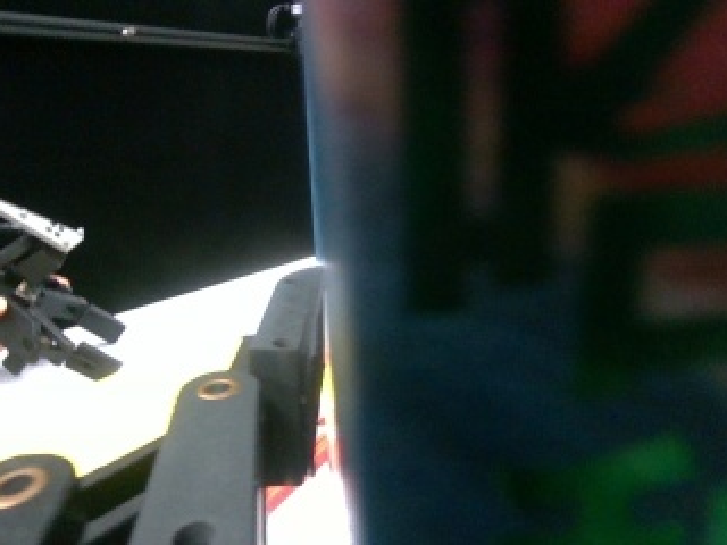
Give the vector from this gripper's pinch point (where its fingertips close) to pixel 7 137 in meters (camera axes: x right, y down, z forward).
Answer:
(-0.766, -0.298, 0.914)

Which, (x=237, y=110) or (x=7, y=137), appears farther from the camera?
(x=237, y=110)

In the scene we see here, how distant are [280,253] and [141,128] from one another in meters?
0.57

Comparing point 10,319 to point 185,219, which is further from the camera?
point 185,219

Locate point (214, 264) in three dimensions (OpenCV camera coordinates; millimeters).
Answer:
(-442, -24, 1453)

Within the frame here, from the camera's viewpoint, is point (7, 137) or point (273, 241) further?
point (273, 241)

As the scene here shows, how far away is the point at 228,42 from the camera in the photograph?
1337 millimetres

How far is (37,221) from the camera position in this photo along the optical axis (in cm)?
39.0

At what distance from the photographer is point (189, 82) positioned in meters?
1.30

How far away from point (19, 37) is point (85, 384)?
38.88 inches

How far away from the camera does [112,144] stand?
1187mm

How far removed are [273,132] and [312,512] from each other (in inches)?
54.82

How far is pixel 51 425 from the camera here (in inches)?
13.58

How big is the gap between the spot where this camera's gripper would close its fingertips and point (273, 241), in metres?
1.51

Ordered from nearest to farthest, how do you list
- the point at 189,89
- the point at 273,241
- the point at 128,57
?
1. the point at 128,57
2. the point at 189,89
3. the point at 273,241

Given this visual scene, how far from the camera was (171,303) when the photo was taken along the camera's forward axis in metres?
0.56

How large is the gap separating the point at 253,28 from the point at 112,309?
0.88m

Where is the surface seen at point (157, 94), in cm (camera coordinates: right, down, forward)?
(-52.7, -45.7, 124.6)

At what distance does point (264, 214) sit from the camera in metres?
1.55

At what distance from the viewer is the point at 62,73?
1.08 m

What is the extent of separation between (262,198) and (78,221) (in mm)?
536

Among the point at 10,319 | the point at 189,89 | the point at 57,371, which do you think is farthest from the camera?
the point at 189,89

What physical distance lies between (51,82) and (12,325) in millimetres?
943

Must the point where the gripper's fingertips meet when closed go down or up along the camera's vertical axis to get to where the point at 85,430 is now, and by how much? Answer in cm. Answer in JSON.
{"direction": "down", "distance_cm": 10.0}

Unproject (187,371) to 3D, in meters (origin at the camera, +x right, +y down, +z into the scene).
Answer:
(-0.150, 0.084, 0.414)

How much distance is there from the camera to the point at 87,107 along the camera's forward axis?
1132 millimetres
